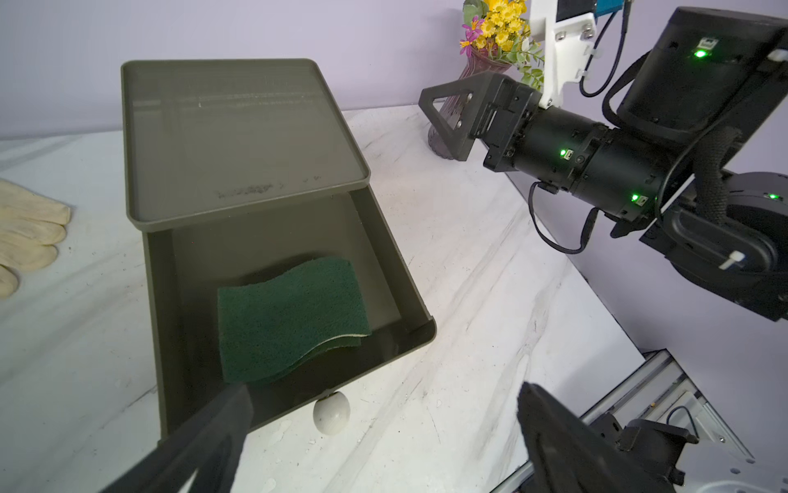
Could you estimate how far the sponge at (296, 315) is from the fingertips of the gripper, in inches? Format: JSON
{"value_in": 5.7}
The round pale knob at (332, 408): how far in front of the fingers, along the direction the hand points, in inches? Format: JSON
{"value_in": 2.8}
What's the lateral misalignment of the round pale knob at (332, 408) relative to the jaws, in inches? Format: JSON Positive means left.
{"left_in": 1.6}
